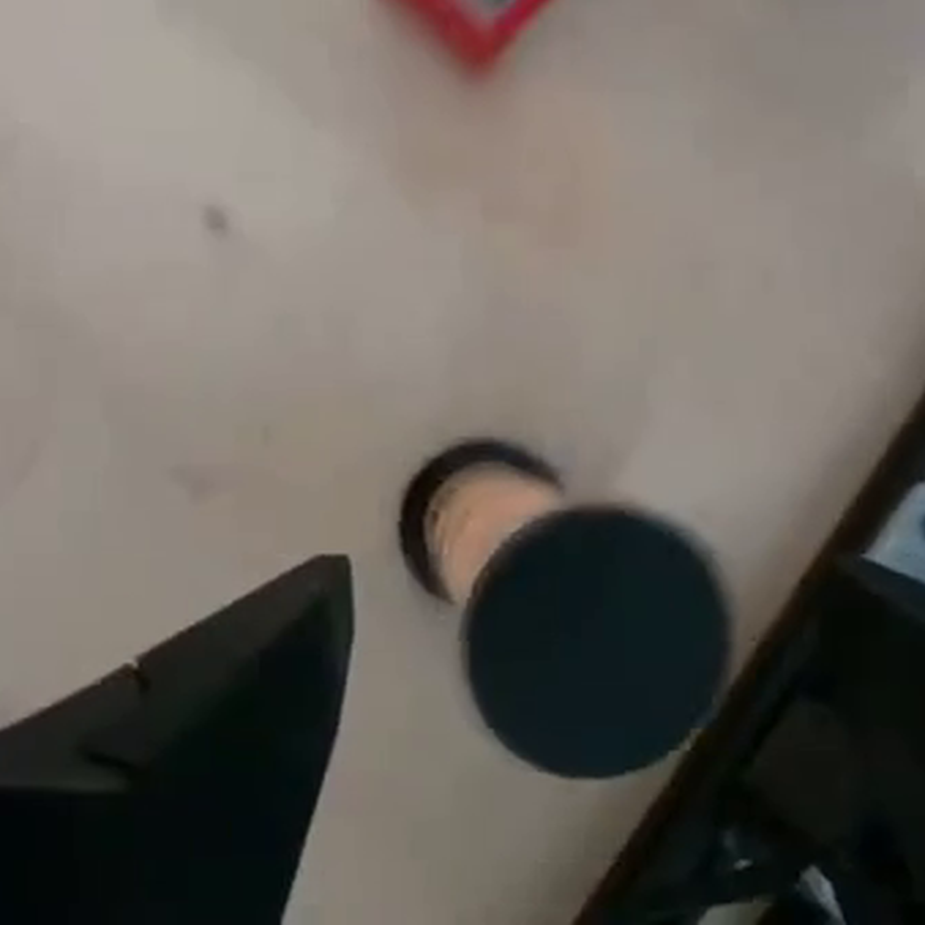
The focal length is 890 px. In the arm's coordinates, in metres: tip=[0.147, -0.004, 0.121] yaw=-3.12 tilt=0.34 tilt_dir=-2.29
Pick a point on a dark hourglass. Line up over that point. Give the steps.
Dark hourglass: at (560, 612)
Going straight down, the gripper lands at: (523, 538)
Gap right in the image ≈ 0.007 m
Gap up in the image ≈ -0.012 m
Image right, in the arm's axes = (cos(yaw), sin(yaw)) = (cos(-3.12), sin(-3.12)) = (-1.000, -0.022)
Image up, in the arm's axes = (-sin(yaw), cos(yaw)) = (0.022, -1.000)
Move = gap right * image right + gap up * image up = 0.007 * (-1.000, -0.022) + (-0.012) * (0.022, -1.000) = (-0.007, 0.012) m
Goal = tip + move = (0.147, -0.004) + (-0.007, 0.012) = (0.140, 0.008) m
Distance to move = sqrt((-0.007)^2 + 0.012^2) = 0.014 m
Already lined up (within 0.02 m)? 0.014 < 0.02, so yes
